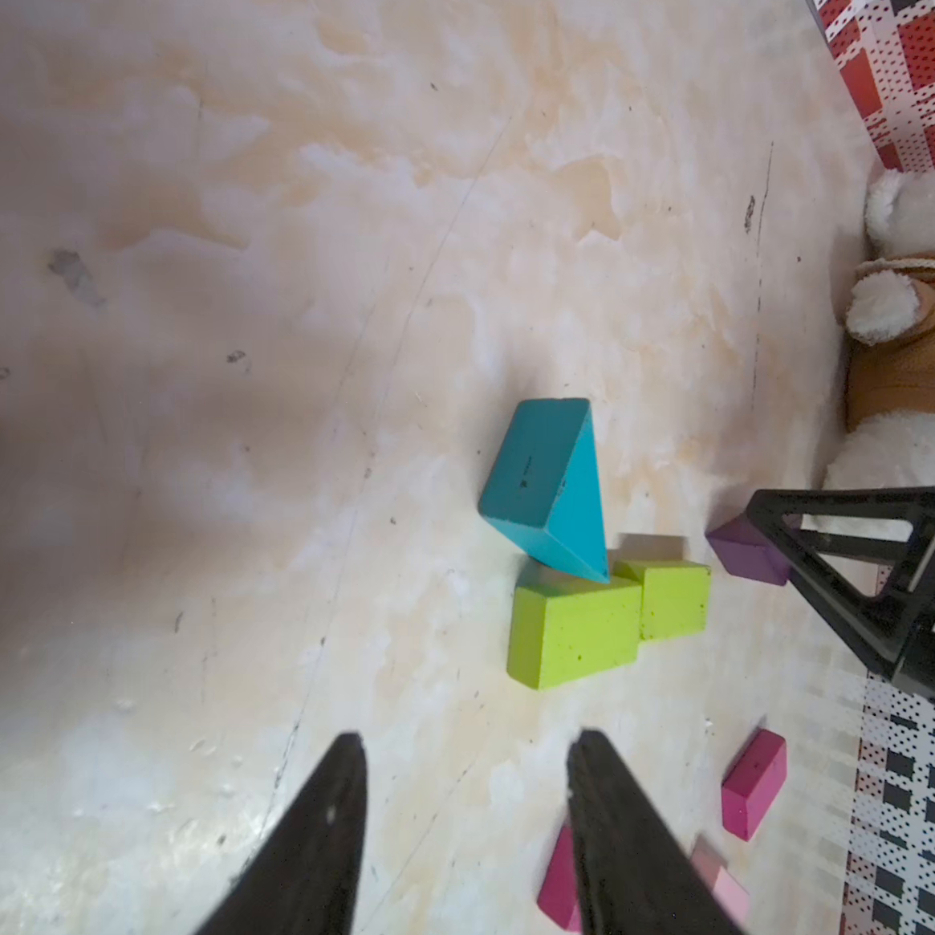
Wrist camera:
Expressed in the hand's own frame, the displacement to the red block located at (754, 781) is 0.169 meters right, 0.214 meters down and 0.140 meters forward.
